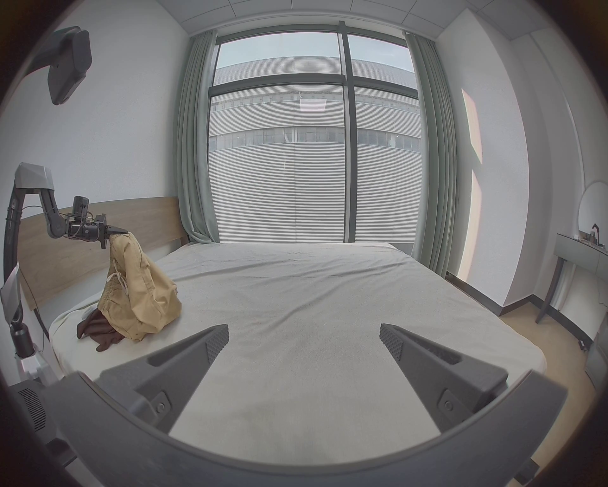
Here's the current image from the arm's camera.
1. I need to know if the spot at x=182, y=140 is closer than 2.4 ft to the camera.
no
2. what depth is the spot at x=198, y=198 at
4.4 ft
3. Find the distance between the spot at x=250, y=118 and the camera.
4.4 ft
